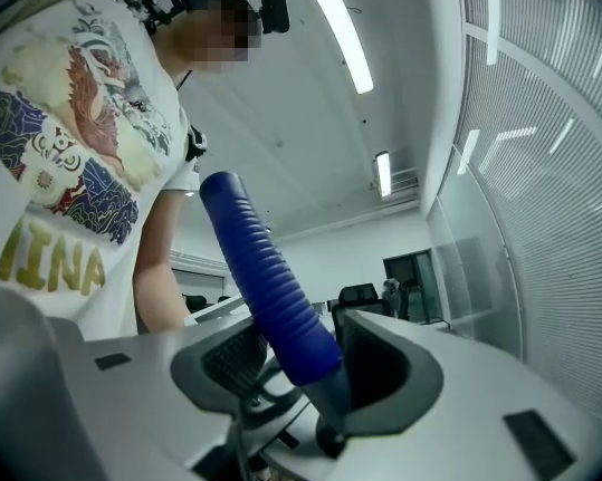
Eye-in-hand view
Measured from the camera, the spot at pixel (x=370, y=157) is 3.24 meters away.
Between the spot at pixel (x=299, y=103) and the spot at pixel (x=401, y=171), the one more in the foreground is the spot at pixel (x=299, y=103).
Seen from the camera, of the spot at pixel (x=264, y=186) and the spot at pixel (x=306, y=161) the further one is the spot at pixel (x=264, y=186).
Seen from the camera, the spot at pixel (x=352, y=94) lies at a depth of 1.99 meters.
